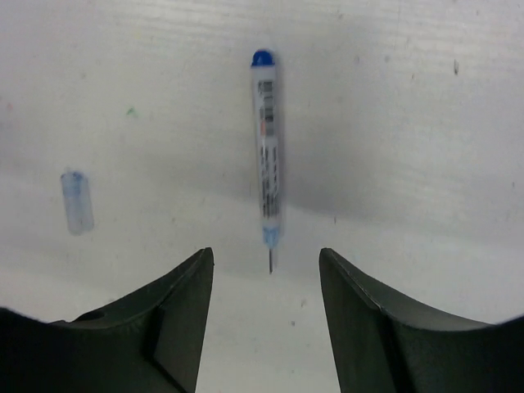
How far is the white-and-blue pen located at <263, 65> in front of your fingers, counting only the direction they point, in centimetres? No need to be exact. Something like 6 centimetres.
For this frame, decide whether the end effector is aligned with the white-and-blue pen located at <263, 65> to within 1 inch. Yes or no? no
